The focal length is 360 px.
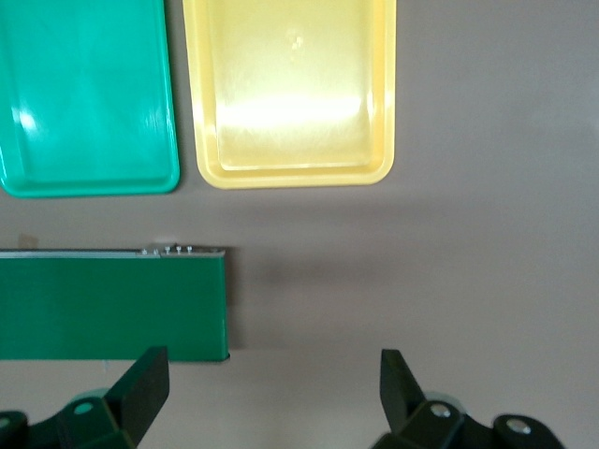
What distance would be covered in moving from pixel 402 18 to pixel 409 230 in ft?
0.941

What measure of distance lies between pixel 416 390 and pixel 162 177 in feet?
1.566

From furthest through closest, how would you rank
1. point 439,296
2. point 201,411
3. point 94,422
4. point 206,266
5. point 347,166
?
point 201,411
point 439,296
point 347,166
point 206,266
point 94,422

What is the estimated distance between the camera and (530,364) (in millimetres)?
572

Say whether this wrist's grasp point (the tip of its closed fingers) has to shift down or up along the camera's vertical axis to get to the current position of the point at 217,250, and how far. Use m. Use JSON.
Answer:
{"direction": "up", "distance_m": 0.027}

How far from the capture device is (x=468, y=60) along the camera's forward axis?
48.2 cm

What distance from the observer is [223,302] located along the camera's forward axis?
491 mm

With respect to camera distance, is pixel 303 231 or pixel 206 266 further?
pixel 303 231

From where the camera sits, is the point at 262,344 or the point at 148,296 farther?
the point at 262,344

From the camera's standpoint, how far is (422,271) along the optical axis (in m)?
0.541

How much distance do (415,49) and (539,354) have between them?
502mm

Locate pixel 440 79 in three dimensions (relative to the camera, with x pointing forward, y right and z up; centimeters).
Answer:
(48.7, 18.7, 19.9)

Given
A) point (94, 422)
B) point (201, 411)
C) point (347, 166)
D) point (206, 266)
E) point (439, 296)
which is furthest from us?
point (201, 411)

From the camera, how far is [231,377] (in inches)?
22.83

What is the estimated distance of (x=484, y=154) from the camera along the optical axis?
1.663 ft

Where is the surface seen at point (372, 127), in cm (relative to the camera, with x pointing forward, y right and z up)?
(49.9, 9.7, 13.6)

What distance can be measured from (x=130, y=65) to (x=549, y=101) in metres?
0.574

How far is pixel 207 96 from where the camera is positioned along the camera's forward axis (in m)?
0.483

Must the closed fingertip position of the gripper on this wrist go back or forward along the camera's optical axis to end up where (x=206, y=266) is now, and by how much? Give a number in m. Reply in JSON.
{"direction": "forward", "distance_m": 0.312}

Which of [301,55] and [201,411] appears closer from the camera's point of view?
[301,55]

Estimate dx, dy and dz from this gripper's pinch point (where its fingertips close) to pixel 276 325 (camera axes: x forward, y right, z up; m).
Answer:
(0.397, -0.028, -0.095)

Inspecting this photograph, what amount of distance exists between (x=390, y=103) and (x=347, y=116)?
6.0cm

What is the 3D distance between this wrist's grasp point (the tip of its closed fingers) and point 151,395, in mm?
55

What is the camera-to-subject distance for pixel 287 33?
476 mm

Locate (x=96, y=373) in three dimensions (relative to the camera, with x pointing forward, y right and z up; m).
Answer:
(0.581, -0.332, -0.240)

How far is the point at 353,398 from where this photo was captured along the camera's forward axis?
586mm

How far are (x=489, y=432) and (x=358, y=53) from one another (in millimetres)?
477
